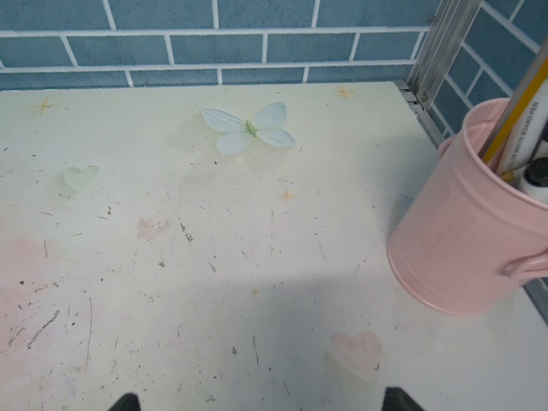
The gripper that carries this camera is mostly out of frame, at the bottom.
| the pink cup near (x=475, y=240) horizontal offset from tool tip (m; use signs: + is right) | 0.131 |
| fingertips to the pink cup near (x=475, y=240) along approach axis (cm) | 9.7 |
